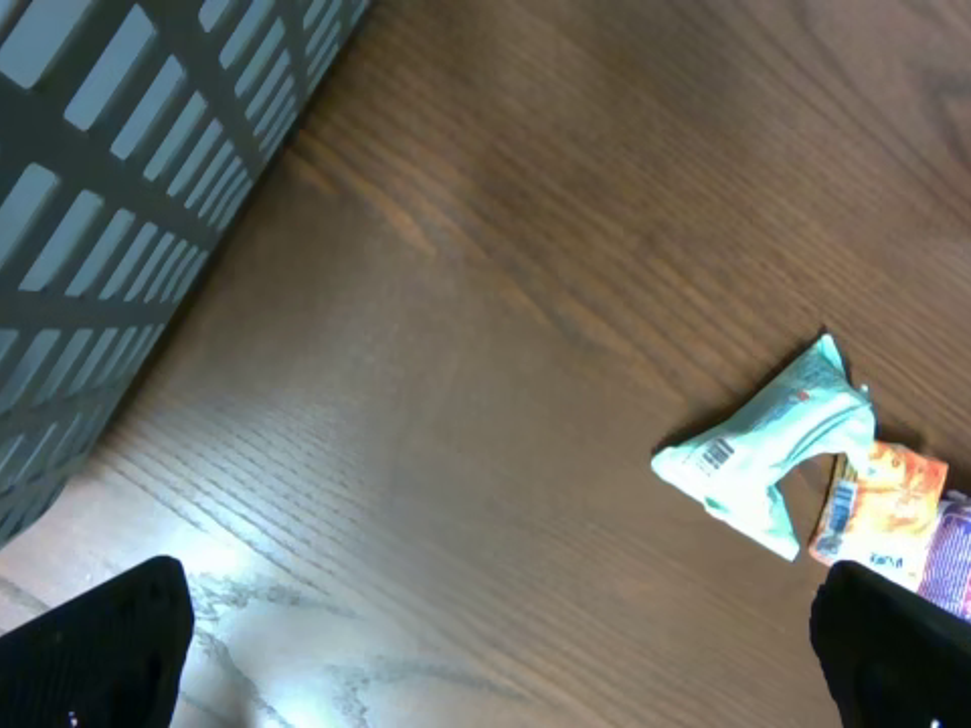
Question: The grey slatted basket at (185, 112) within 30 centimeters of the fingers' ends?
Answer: Yep

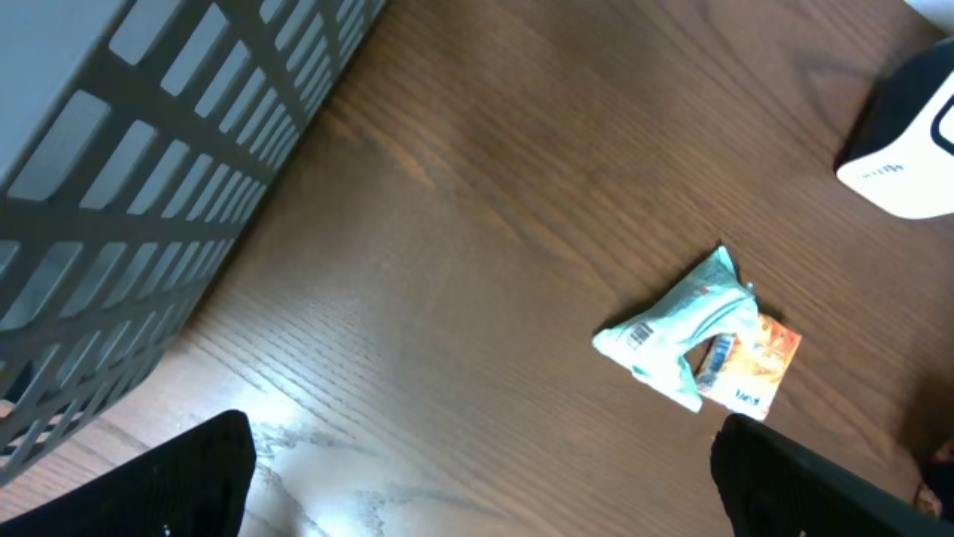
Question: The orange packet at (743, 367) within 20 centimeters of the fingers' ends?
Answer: Nope

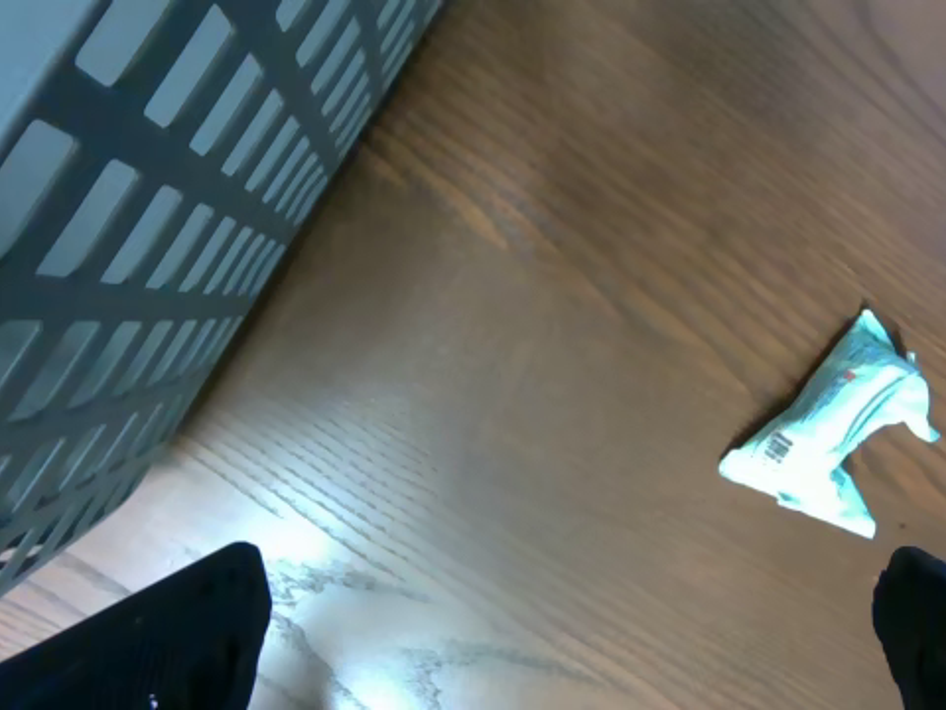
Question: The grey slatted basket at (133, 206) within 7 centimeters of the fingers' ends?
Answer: Nope

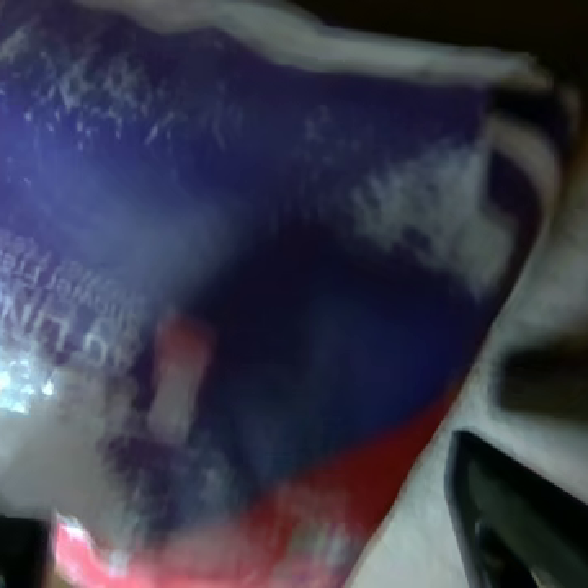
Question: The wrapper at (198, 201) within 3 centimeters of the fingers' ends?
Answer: Nope

